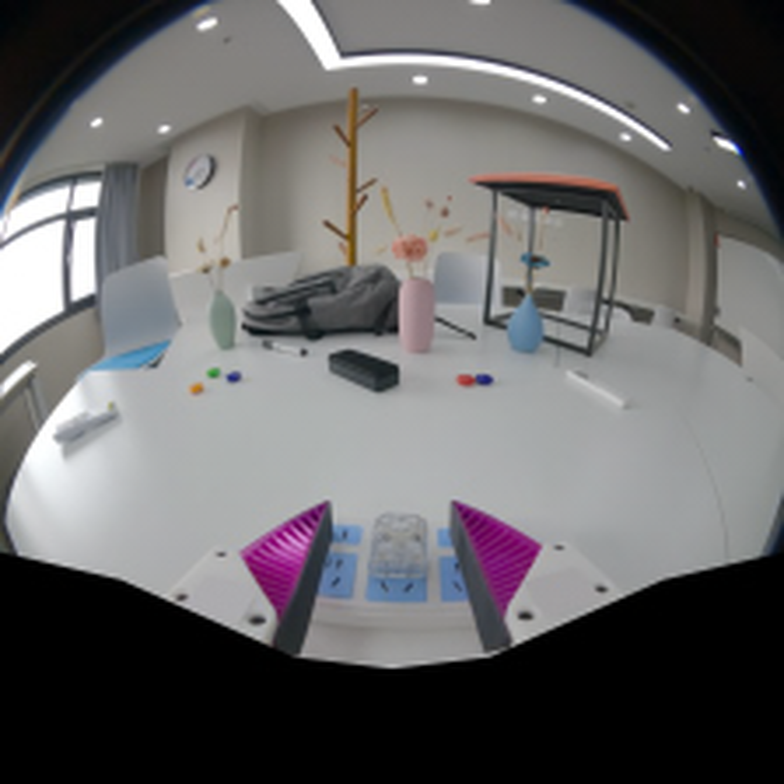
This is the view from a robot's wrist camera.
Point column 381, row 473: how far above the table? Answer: roughly 0.0 cm
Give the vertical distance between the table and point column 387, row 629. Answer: roughly 0.0 cm
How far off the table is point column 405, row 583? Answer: roughly 3.2 cm
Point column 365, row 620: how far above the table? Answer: roughly 1.9 cm
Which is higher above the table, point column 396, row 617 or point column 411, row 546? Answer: point column 411, row 546
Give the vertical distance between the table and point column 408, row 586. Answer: roughly 3.2 cm
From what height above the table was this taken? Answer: roughly 21.2 cm
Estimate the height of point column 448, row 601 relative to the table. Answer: roughly 3.2 cm
